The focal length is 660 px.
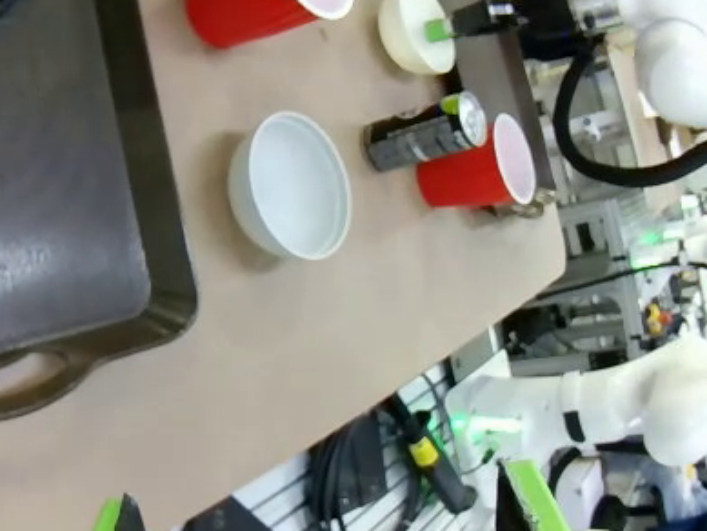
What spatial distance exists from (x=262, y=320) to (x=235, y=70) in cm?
20.8

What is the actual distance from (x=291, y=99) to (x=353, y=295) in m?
0.188

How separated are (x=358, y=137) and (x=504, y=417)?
1.964ft

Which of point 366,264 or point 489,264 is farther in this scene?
point 489,264

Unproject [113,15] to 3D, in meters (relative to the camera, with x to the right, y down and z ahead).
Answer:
(-0.162, -0.173, 0.410)

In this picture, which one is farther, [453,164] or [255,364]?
[453,164]

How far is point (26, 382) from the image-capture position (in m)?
0.325

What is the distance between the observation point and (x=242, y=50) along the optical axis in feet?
1.747

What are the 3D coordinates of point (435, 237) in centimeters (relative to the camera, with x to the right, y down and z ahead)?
(9.4, -3.2, 75.2)

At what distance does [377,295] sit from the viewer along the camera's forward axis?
639 millimetres

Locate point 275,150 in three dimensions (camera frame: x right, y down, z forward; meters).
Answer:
(-0.061, -0.092, 0.515)

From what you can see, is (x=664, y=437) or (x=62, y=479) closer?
(x=62, y=479)

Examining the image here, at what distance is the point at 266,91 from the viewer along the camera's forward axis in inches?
21.67

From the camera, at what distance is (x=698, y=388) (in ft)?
2.796

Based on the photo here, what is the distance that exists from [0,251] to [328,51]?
0.408 metres

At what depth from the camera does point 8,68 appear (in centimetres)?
35.1

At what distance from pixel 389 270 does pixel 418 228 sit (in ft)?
0.267

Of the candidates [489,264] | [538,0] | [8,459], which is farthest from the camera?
[489,264]

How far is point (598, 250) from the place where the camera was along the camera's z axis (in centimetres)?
281.3

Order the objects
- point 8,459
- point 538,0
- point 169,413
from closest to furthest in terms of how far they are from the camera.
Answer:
point 8,459 < point 169,413 < point 538,0

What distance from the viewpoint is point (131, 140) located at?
41.6 cm

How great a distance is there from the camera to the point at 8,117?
0.348 meters

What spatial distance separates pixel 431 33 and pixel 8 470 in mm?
617
